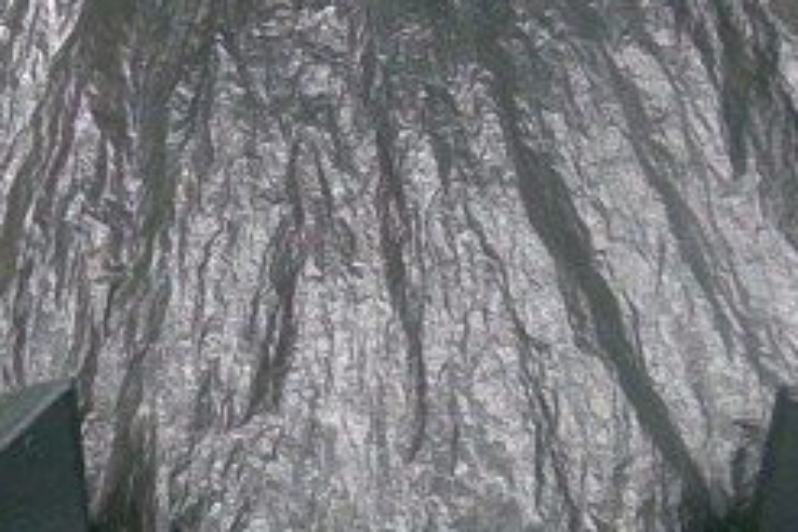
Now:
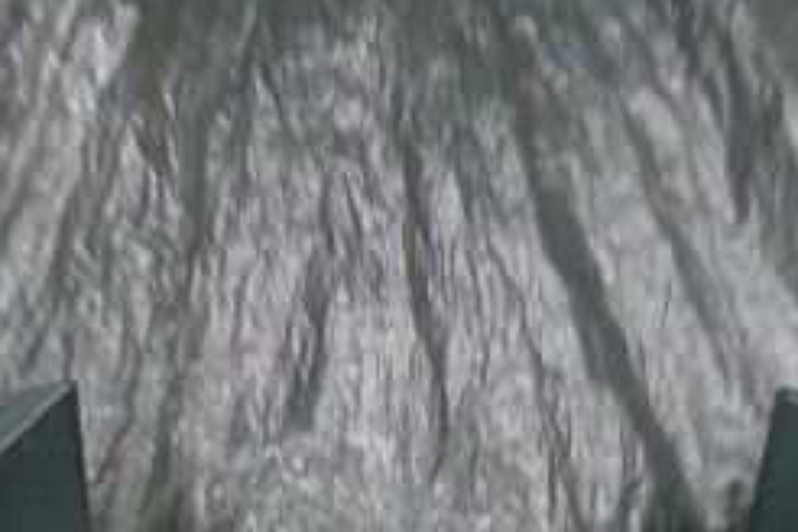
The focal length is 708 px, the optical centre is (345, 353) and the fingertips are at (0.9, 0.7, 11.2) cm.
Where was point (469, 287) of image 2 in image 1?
[446, 256]
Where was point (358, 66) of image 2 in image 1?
[326, 29]
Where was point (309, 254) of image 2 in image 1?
[276, 226]
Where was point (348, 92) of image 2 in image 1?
[316, 57]
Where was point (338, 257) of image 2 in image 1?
[308, 228]
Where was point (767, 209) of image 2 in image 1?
[765, 161]
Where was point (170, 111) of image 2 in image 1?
[128, 82]
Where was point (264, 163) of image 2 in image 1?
[228, 133]
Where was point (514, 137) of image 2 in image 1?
[492, 98]
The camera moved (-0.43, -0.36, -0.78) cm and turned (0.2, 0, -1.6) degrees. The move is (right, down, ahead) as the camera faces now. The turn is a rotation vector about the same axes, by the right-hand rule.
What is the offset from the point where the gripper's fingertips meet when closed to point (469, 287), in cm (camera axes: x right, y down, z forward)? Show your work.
Match in image 1: (446, 256)
Lens distortion: small
With the camera's turn undone = (446, 256) rotated by (-0.2, 0, 1.6) degrees = (449, 261)
Parallax in y = 261 - 287 = -26 px
Pixels from centre = 261 - 353 = -92 px
Depth = (focal length * move down - pixels from centre * move ahead) / parallax = (708 * (-0.36) - (-92) * (-0.78)) / (-26) = (-254.88 - 71.76) / (-26) = -326.64 / (-26) = 12.6 cm
Right of the camera = (x - centre x) * depth / focal length = (469 - 345) * 12.6 / 708 = 2.2 cm
Down from the camera = (y - centre y) * depth / focal length = (287 - 353) * 12.6 / 708 = -1.2 cm
Offset = (right, down, depth) - fingertips = (2.2, -1.2, 12.6) - (0.9, 0.7, 11.2) = (1.3, -1.9, 1.4) cm
Between the fingers? no
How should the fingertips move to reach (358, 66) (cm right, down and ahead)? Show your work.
Match in image 1: (326, 29)
Lens distortion: small
With the camera's turn undone = (326, 29) rotated by (-0.2, 0, 1.6) degrees = (335, 32)
Parallax in y = 32 - 66 = -34 px
Pixels from centre = 32 - 353 = -321 px
Depth = (focal length * move down - pixels from centre * move ahead) / parallax = (708 * (-0.36) - (-321) * (-0.78)) / (-34) = (-254.88 - 250.38) / (-34) = -505.26 / (-34) = 14.9 cm
Right of the camera = (x - centre x) * depth / focal length = (358 - 345) * 14.9 / 708 = 0.3 cm
Down from the camera = (y - centre y) * depth / focal length = (66 - 353) * 14.9 / 708 = -6.0 cm
Offset = (right, down, depth) - fingertips = (0.3, -6.0, 14.9) - (0.9, 0.7, 11.2) = (-0.6, -6.7, 3.7) cm
Between the fingers? no
